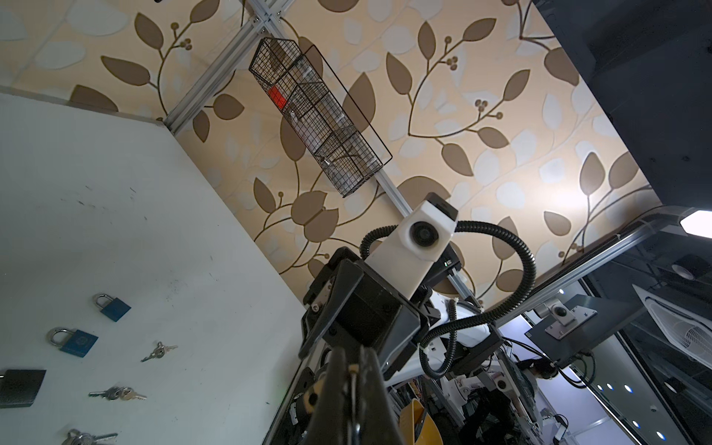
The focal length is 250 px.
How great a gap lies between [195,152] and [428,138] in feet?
2.356

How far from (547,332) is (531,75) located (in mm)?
649

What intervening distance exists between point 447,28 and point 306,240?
0.671 m

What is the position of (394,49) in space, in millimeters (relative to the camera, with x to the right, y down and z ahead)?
(103, -434, 664)

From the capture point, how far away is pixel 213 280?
1.761 feet

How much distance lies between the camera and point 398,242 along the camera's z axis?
0.204 meters

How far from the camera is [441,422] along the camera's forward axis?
3.908 feet

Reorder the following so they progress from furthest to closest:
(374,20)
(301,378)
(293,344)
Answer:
(374,20) > (293,344) > (301,378)

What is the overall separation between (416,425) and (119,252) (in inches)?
33.94

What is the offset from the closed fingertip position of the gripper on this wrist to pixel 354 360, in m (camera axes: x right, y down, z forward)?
(0.000, 0.054, 0.106)

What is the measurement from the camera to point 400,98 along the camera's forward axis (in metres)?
0.681

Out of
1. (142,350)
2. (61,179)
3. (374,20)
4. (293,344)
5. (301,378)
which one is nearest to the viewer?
(142,350)

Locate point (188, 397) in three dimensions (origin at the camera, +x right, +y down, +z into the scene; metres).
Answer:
(-0.254, 0.248, 0.375)

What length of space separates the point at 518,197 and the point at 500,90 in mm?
271

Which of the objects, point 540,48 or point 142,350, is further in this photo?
point 540,48

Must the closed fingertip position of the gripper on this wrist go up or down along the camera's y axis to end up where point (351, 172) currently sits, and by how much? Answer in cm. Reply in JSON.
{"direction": "up", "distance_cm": 16.6}

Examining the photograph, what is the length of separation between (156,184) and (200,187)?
0.117m

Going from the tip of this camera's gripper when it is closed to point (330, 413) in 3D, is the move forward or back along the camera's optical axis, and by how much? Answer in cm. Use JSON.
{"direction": "back", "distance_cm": 3.0}

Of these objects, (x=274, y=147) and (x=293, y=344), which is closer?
(x=293, y=344)

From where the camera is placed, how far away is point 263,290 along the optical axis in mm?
646

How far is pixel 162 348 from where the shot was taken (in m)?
0.383

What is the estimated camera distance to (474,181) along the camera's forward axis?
69.0 centimetres

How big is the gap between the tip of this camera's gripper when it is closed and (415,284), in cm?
11.8

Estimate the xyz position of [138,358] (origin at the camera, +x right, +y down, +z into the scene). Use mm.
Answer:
(-311, 182, 353)

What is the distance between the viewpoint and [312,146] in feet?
1.975

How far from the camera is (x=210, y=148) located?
78.0 centimetres

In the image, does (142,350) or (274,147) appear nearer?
(142,350)
